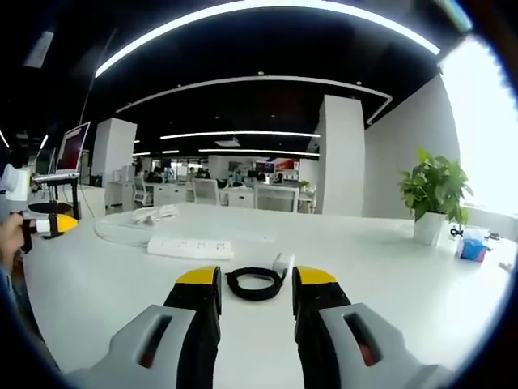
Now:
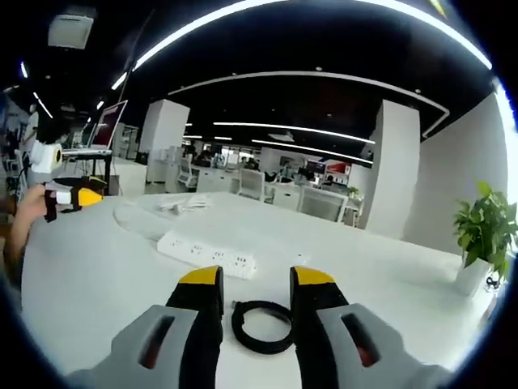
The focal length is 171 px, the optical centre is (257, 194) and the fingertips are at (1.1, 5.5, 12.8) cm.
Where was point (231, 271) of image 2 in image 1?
[215, 255]
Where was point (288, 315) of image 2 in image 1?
[272, 276]
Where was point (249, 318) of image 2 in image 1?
[242, 282]
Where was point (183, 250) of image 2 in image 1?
[171, 247]
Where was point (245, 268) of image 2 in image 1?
[225, 250]
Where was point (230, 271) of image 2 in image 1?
[214, 255]
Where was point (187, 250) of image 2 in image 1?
[175, 246]
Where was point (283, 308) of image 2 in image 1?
[267, 270]
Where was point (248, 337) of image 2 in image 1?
[243, 289]
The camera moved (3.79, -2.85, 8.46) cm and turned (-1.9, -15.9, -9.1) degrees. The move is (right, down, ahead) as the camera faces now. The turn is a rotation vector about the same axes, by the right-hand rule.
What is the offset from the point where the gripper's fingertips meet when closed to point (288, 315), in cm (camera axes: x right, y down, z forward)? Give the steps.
Match in image 1: (272, 276)
Lens distortion: too large to triangulate
Depth ~ 20.3 cm
Right of the camera ~ 4.6 cm
Down from the camera ~ 17.9 cm
Offset = (right, down, depth) - fingertips = (4.6, 17.9, 20.3) - (1.1, 5.5, 12.8) = (3.5, 12.4, 7.5) cm
Is that point where the fingertips would close? no
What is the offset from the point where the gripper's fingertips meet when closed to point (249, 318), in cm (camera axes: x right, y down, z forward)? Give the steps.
Match in image 1: (242, 282)
Lens distortion: too large to triangulate
Depth ~ 20.0 cm
Right of the camera ~ -1.1 cm
Down from the camera ~ 18.1 cm
Offset = (right, down, depth) - fingertips = (-1.1, 18.1, 20.0) - (1.1, 5.5, 12.8) = (-2.2, 12.6, 7.2) cm
Is that point where the fingertips would close? no
